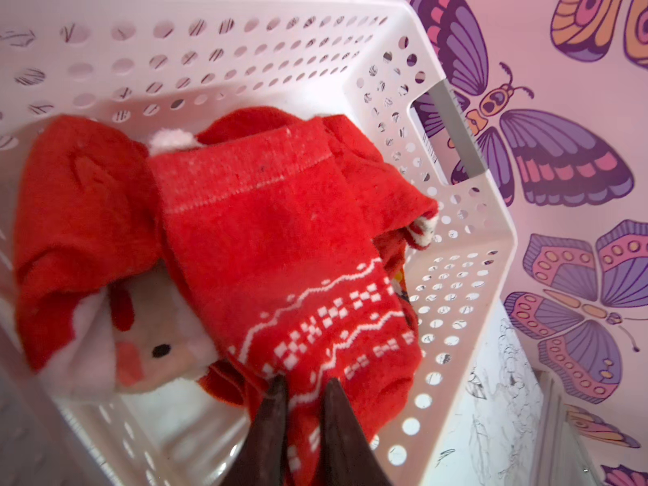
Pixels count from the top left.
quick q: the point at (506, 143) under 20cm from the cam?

No.

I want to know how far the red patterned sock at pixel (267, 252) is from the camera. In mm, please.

About 93mm.

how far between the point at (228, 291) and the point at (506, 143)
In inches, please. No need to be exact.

About 16in.

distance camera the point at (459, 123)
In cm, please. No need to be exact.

About 23cm.

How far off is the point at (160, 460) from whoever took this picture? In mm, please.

About 118mm.

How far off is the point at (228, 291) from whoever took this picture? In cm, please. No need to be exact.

About 9cm.

